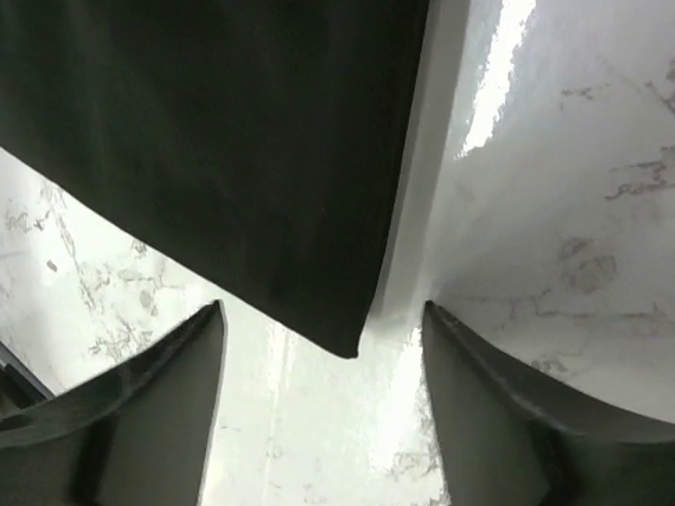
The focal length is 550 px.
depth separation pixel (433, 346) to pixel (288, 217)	0.032 metres
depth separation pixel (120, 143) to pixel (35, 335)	0.170 metres
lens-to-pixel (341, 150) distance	0.143 metres
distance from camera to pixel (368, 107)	0.133 metres
